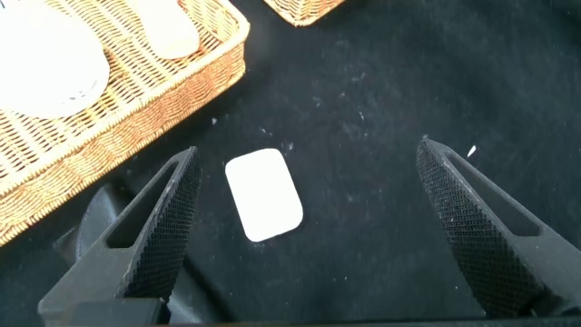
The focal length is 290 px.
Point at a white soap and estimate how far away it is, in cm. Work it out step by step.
Pixel: (269, 207)
Edge pixels: (251, 152), (278, 234)
Size in pixels = sqrt((278 - 251)^2 + (234 - 152)^2) = 86 px
True size ≈ 8.6 cm
Depth = focal length * true size / size in pixels = 290 * 8.6 / 86 = 29.0 cm
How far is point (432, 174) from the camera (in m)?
0.108
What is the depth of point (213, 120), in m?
0.330
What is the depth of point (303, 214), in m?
0.306
